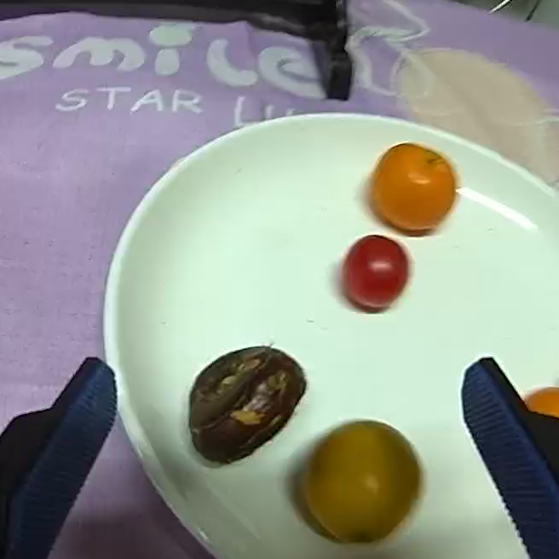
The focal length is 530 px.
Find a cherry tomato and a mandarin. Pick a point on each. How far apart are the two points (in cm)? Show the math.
Cherry tomato: pixel (375, 273), depth ≈ 21.3 cm
Mandarin: pixel (413, 185), depth ≈ 24.8 cm
Difference across the image ≈ 4.6 cm
Depth difference = 24.8 - 21.3 = 3.5 cm
Straight-line distance = sqrt(difference across the image^2 + depth difference^2) = sqrt(4.6^2 + 3.5^2) = 5.8 cm
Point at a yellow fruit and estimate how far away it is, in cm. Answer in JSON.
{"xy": [360, 481], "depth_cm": 13.7}
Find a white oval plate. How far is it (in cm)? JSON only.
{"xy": [254, 227], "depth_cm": 24.2}
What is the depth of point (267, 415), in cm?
15.4
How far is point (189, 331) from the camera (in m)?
0.198
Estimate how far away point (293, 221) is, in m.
0.252
